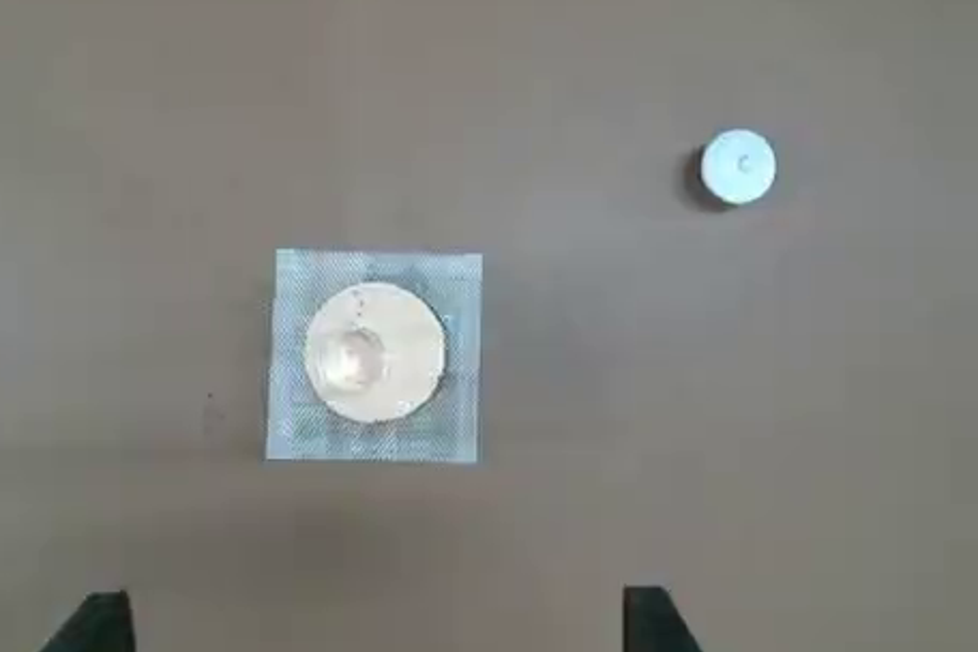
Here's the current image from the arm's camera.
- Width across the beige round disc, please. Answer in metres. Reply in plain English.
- About 0.082 m.
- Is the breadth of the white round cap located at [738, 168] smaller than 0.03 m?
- no
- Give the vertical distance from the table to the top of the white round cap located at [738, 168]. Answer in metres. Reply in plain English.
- Its top is 0.026 m up.
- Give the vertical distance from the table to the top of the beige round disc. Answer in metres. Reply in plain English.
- It reaches 0.134 m.
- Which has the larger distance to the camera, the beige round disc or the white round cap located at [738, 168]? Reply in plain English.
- I'd go with the white round cap.
